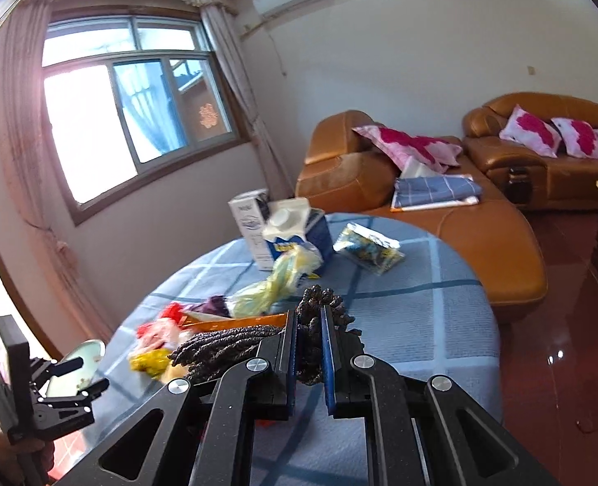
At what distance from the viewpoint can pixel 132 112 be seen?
1.360 meters

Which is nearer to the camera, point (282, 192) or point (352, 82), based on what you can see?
point (352, 82)

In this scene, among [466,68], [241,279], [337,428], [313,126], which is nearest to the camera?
[337,428]

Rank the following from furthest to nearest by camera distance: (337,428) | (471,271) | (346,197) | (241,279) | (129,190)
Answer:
1. (129,190)
2. (346,197)
3. (241,279)
4. (471,271)
5. (337,428)

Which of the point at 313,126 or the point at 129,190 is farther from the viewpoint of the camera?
the point at 313,126

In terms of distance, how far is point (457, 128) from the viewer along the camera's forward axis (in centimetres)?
191.7

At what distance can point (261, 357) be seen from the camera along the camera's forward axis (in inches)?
3.22

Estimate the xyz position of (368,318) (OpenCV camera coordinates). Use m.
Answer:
(0.075, 0.081, 0.259)

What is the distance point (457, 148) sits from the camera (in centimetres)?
159.8

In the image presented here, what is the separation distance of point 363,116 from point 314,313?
1797mm

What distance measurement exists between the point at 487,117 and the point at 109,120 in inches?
111.16

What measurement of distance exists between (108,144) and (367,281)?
1.735 meters

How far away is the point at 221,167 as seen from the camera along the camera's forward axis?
2068 mm

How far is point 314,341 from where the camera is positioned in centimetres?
11.1

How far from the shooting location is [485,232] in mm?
653

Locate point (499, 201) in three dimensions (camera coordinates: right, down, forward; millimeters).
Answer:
(808, -177, 785)

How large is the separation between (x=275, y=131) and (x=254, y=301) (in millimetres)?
2633

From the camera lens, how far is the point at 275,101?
2435mm

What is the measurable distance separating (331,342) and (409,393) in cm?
3.3

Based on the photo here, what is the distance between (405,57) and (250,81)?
1640 millimetres

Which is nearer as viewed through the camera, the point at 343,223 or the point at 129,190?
the point at 343,223

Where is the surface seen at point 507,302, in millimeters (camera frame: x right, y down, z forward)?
(537, 148, 478)

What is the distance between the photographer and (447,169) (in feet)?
4.466
